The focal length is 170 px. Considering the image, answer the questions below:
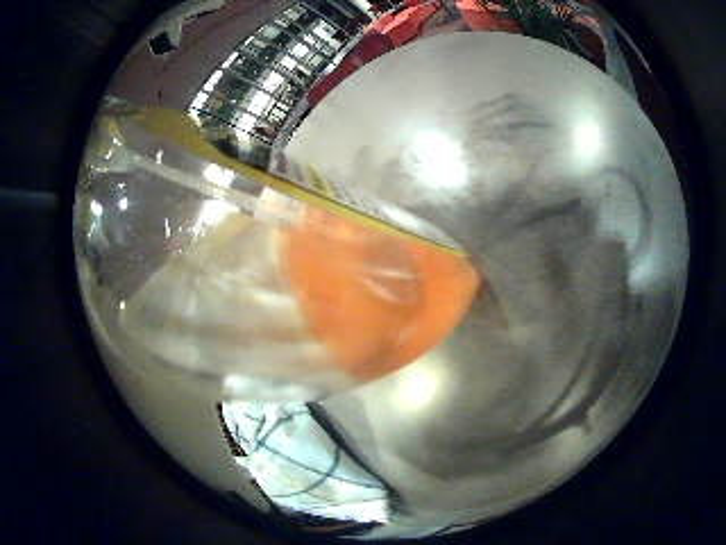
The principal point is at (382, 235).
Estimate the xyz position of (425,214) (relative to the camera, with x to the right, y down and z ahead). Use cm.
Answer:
(2.3, -0.8, 9.5)

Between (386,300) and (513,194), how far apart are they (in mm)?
78

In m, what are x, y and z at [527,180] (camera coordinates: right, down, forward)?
(0.067, -0.023, 0.063)

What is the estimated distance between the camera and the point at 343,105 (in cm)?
24.9

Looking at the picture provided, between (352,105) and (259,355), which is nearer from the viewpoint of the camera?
(259,355)

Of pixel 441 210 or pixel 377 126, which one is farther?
pixel 377 126

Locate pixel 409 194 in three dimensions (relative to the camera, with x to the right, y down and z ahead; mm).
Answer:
(15, -22, 107)

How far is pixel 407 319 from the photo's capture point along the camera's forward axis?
2.7 cm

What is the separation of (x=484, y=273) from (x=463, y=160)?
62 millimetres

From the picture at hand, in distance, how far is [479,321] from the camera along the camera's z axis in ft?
0.206

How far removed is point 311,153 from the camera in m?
0.271

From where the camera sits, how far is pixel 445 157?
0.096m

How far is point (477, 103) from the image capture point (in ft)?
0.291

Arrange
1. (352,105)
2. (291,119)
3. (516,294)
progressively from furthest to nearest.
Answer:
(291,119), (352,105), (516,294)

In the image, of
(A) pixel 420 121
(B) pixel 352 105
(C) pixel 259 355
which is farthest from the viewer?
(B) pixel 352 105

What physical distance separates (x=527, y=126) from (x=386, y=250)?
10.5 cm

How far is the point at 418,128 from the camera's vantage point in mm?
118

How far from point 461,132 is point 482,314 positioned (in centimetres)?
10.2

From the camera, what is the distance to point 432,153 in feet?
0.339

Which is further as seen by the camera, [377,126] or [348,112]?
[348,112]

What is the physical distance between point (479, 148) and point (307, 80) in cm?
513.7

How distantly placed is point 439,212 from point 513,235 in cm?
4.0

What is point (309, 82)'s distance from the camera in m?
3.178
